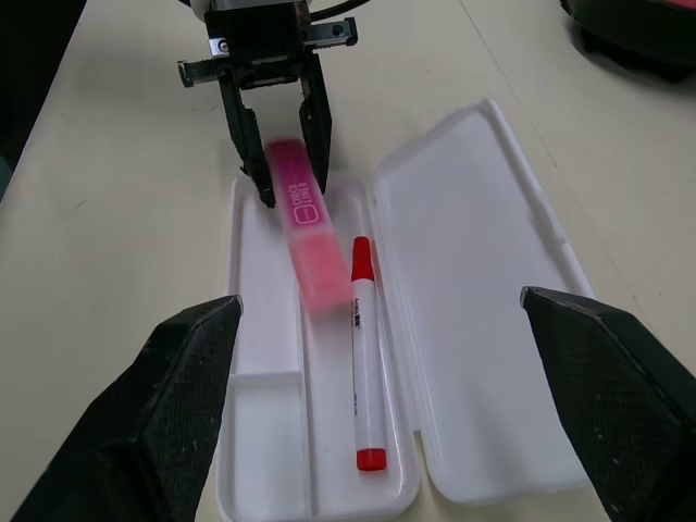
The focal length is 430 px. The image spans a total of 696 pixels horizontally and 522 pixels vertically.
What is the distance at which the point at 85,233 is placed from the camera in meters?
0.25

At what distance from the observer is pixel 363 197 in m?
0.28

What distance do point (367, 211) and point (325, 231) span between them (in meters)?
0.05

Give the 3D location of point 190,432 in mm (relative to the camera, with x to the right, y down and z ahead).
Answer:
(-26, 29, 72)

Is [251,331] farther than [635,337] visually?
Yes

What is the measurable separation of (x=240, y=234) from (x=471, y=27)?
352mm

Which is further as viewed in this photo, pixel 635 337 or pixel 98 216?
pixel 98 216

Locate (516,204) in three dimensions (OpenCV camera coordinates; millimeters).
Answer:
(81, -27, 195)

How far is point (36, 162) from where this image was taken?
0.912ft

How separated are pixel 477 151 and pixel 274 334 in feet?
0.47

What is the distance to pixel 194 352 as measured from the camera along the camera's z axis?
0.243ft

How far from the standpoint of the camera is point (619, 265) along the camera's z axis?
0.29 m

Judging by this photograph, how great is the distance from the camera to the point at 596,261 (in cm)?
28.6

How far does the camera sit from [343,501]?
0.18 meters

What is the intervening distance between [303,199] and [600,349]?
0.19m

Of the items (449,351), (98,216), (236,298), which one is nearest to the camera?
(236,298)

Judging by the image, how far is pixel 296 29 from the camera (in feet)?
0.74

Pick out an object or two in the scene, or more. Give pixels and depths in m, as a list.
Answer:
- highlighter (305, 234): 0.230 m
- red marker (363, 359): 0.219 m
